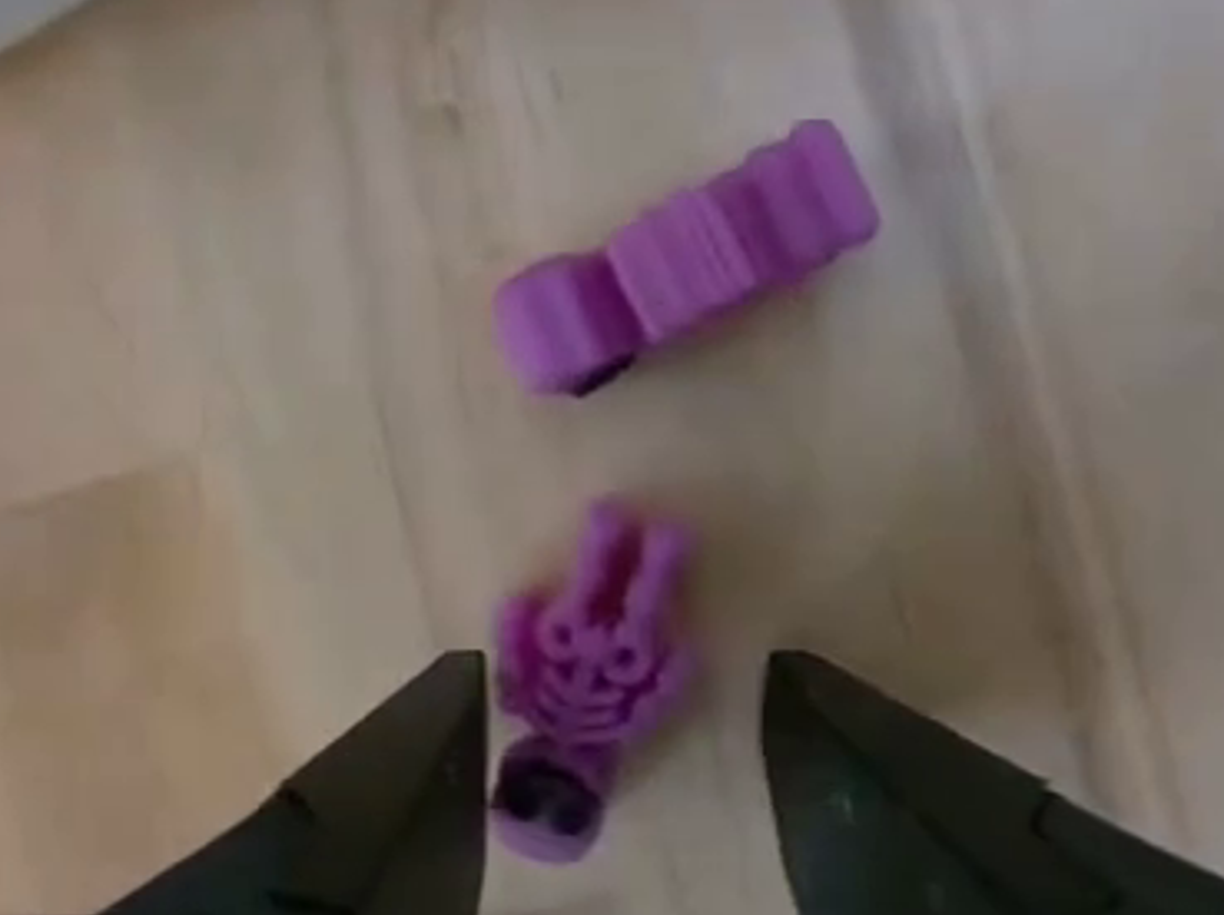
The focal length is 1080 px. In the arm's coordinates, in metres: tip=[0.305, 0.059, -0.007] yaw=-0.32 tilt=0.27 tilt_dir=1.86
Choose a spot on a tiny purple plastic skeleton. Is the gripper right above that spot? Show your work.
Tiny purple plastic skeleton: pixel (595, 668)
Where the gripper would land: (632, 700)
Offset right in the picture ≈ -0.003 m
Offset up in the picture ≈ 0.005 m
Picture right, in the arm's axes = (cos(yaw), sin(yaw)) = (cos(-0.32), sin(-0.32)) = (0.949, -0.315)
Picture up, in the arm's axes = (-sin(yaw), cos(yaw)) = (0.315, 0.949)
Move = offset right × picture right + offset up × picture up = -0.003 × (0.949, -0.315) + 0.005 × (0.315, 0.949) = (-0.001, 0.006) m
Target = tip + move = (0.305, 0.059) + (-0.001, 0.006) = (0.304, 0.065) m
Distance to move = √((-0.001)² + 0.006²) = 0.006 m
Lined up (within 0.02 m)? 0.006 < 0.02, so yes
